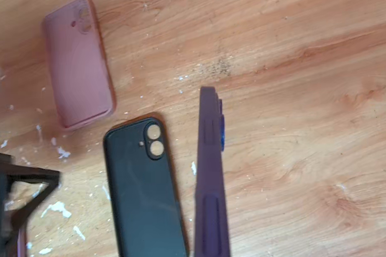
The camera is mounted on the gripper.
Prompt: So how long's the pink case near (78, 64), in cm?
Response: 15.5

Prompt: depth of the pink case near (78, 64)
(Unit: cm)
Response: 35.1

